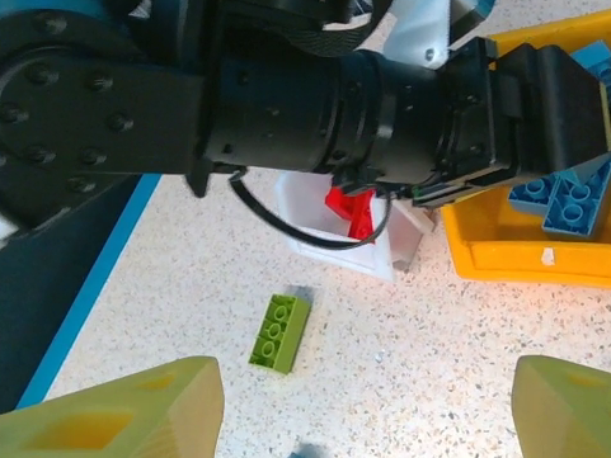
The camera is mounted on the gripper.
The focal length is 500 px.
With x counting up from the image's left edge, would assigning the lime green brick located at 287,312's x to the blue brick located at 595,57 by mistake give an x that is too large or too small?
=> too small
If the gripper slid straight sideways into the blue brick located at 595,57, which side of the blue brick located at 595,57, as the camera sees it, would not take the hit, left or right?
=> right
